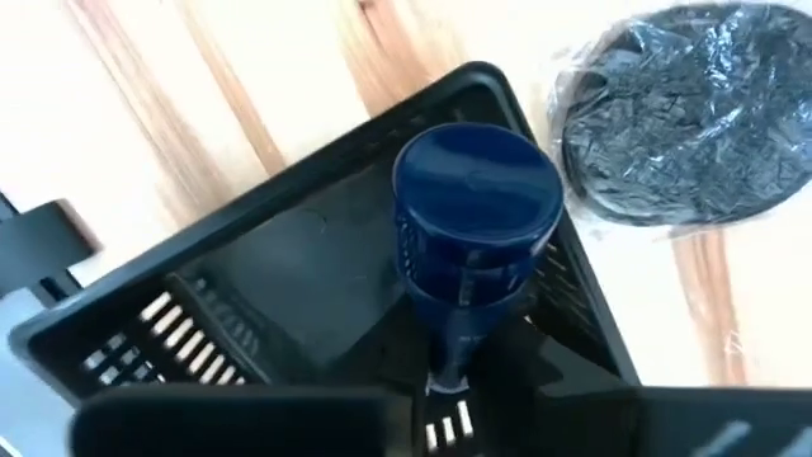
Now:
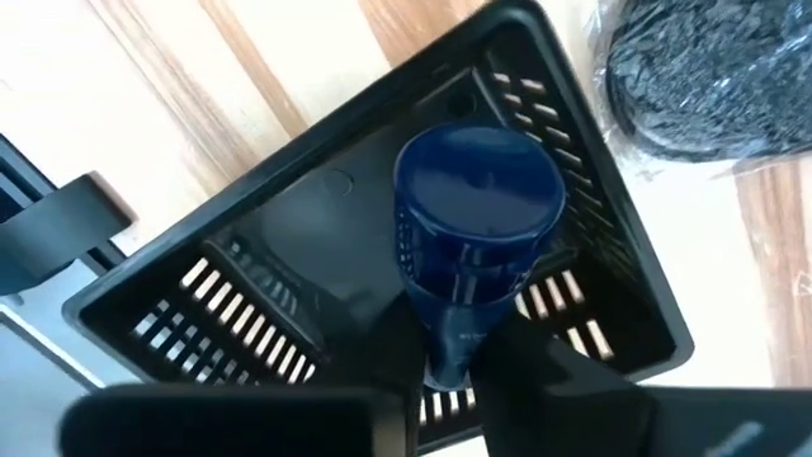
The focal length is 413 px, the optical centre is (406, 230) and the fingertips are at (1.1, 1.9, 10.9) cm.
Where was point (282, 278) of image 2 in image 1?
[245, 318]
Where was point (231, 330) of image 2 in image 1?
[188, 368]
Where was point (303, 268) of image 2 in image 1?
[270, 308]
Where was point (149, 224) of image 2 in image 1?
[113, 254]
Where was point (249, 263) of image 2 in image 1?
[213, 300]
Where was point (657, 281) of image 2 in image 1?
[607, 323]
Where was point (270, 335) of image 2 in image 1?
[229, 375]
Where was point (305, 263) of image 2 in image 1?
[273, 301]
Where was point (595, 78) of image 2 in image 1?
[553, 145]
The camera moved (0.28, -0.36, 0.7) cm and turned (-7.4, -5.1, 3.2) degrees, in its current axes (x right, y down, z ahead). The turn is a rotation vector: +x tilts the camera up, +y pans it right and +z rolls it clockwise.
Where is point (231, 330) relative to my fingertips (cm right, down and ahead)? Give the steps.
In image 1: (188, 368)
Lens distortion: small
Corrected for the turn = (188, 368) rotated by (7.4, 5.1, -3.2) degrees = (245, 317)
Shift in x = 245 − 231 = 14 px
Pixels from centre = 245 − 406 = -161 px
Depth = (focal length × move right − pixels from centre × move ahead) ÷ shift = (413 × 0.28 − (-161) × 0.7) ÷ 14 = (115.64 − (-112.7)) ÷ 14 = 228.34 ÷ 14 = 16.3 cm
Right of the camera = (x − centre x) × depth ÷ focal length = (231 − 406) × 16.3 ÷ 413 = -6.9 cm
Down from the camera = (y − centre y) × depth ÷ focal length = (330 − 230) × 16.3 ÷ 413 = 3.9 cm
Offset = (right, down, depth) − fingertips = (-6.9, 3.9, 16.3) − (1.1, 1.9, 10.9) = (-8.0, 2.0, 5.4) cm
Between the fingers? no
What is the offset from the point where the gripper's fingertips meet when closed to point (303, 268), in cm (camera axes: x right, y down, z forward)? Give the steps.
In image 1: (270, 308)
Lens distortion: small
Corrected for the turn = (270, 308) rotated by (7.4, 5.1, -3.2) degrees = (314, 259)
Shift in x = 314 − 303 = 11 px
Pixels from centre = 314 − 406 = -92 px
Depth = (focal length × move right − pixels from centre × move ahead) ÷ shift = (413 × 0.28 − (-92) × 0.7) ÷ 11 = (115.64 − (-64.4)) ÷ 11 = 180.04 ÷ 11 = 16.4 cm
Right of the camera = (x − centre x) × depth ÷ focal length = (303 − 406) × 16.4 ÷ 413 = -4.1 cm
Down from the camera = (y − centre y) × depth ÷ focal length = (268 − 230) × 16.4 ÷ 413 = 1.5 cm
Offset = (right, down, depth) − fingertips = (-4.1, 1.5, 16.4) − (1.1, 1.9, 10.9) = (-5.2, -0.4, 5.5) cm
Between the fingers? no
